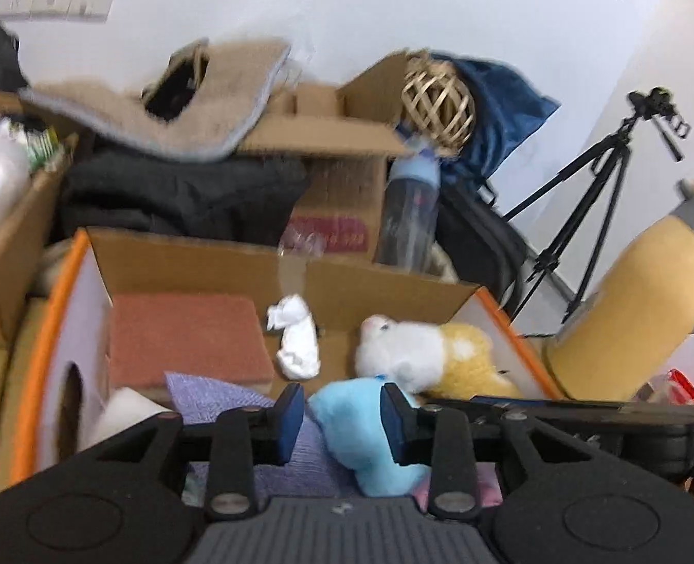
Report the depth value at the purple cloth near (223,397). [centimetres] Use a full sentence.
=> The range from the camera to the purple cloth near (223,397) is 17.7 cm.
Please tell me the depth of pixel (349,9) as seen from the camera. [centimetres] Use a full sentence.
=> From the lens, pixel (349,9) is about 63.0 cm away.
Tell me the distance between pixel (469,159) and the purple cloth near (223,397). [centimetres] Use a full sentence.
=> Going straight from pixel (469,159) to the purple cloth near (223,397) covers 70.3 cm.
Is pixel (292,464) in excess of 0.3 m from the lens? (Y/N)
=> N
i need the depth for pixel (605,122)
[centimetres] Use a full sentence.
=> Pixel (605,122) lies at roughly 101.5 cm from the camera.
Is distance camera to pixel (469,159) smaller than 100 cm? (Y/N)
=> Y
